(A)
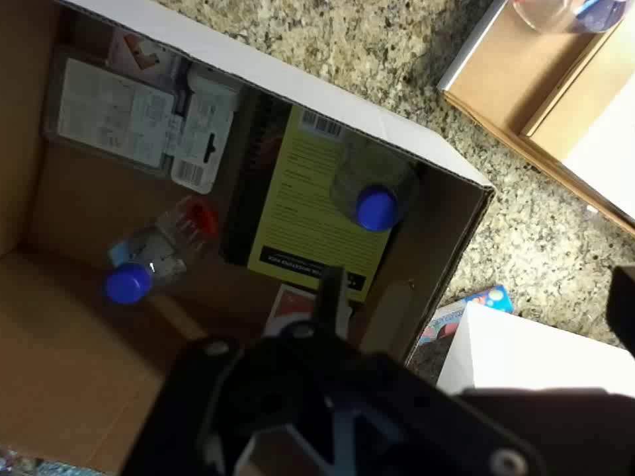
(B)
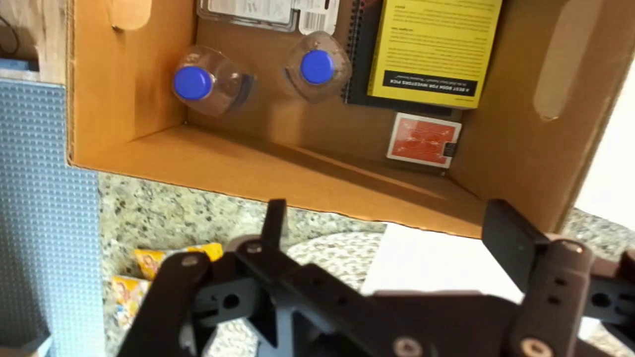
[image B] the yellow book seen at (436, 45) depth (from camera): 46 cm.
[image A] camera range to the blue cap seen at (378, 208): 33 cm.
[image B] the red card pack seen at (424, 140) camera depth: 51 cm.
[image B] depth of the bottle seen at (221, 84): 36 cm.
